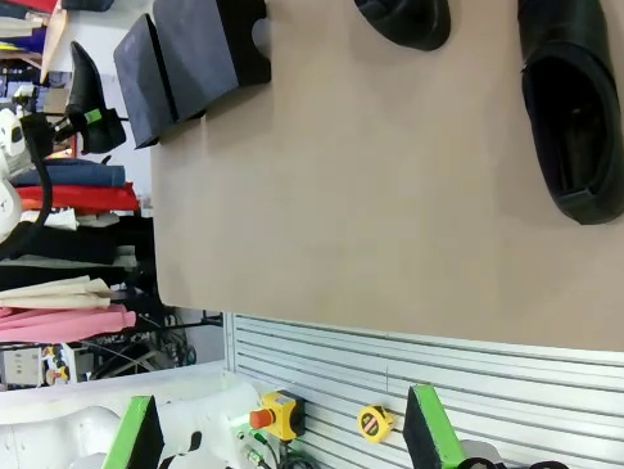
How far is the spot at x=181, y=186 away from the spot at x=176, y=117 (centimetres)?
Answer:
about 17.4 centimetres
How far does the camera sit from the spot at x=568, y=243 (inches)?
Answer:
about 15.0 inches
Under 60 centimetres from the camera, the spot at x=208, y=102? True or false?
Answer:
false
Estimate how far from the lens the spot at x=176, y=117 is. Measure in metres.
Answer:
about 0.844 metres
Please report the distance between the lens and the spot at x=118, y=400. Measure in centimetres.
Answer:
about 178.8 centimetres
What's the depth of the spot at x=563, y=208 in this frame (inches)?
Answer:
about 12.2 inches
